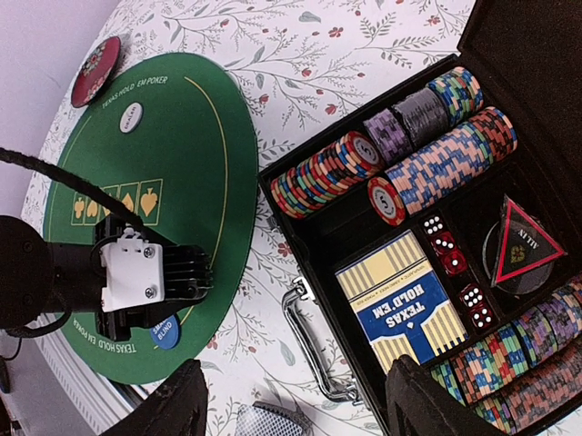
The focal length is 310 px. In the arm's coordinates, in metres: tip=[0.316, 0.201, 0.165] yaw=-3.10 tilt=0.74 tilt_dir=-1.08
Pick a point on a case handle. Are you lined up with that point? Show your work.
Case handle: at (302, 291)
Going straight down, the gripper lands at: (362, 322)
Error right in the image ≈ -0.048 m
Error up in the image ≈ 0.024 m
Image right, in the arm's axes = (cos(yaw), sin(yaw)) = (cos(-3.10), sin(-3.10)) = (-0.999, -0.042)
Image up, in the arm's axes = (-sin(yaw), cos(yaw)) = (0.042, -0.999)
Move = error right × image right + error up × image up = -0.048 × (-0.999, -0.042) + 0.024 × (0.042, -0.999) = (0.049, -0.022) m
Goal = tip + move = (0.316, 0.201) + (0.049, -0.022) = (0.365, 0.179) m
Length of the move = √(0.049² + (-0.022)²) = 0.054 m
Lined up (within 0.02 m)? 0.054 ≥ 0.02, so no
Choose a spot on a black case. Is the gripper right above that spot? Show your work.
Black case: at (520, 45)
Going straight down, the gripper lands at: (362, 322)
Error right in the image ≈ 0.140 m
Error up in the image ≈ 0.174 m
Image right, in the arm's axes = (cos(yaw), sin(yaw)) = (cos(-3.10), sin(-3.10)) = (-0.999, -0.042)
Image up, in the arm's axes = (-sin(yaw), cos(yaw)) = (0.042, -0.999)
Move = error right × image right + error up × image up = 0.140 × (-0.999, -0.042) + 0.174 × (0.042, -0.999) = (-0.133, -0.180) m
Goal = tip + move = (0.316, 0.201) + (-0.133, -0.180) = (0.183, 0.021) m
Length of the move = √((-0.133)² + (-0.180)²) = 0.224 m
Lined up (within 0.02 m)? 0.224 ≥ 0.02, so no
